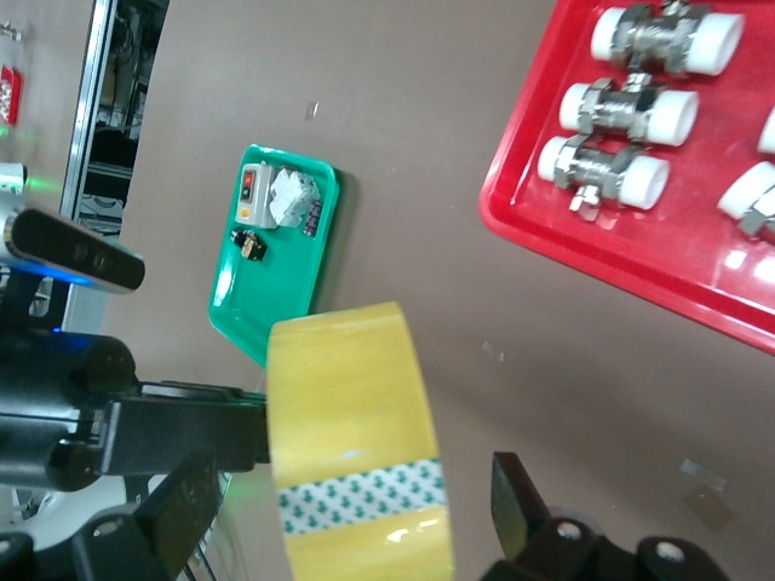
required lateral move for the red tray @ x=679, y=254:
right
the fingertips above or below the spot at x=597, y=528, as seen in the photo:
above
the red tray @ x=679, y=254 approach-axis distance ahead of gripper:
236 millimetres
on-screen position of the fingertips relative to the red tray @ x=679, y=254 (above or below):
below
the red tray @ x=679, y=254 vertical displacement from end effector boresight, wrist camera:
up by 65 millimetres
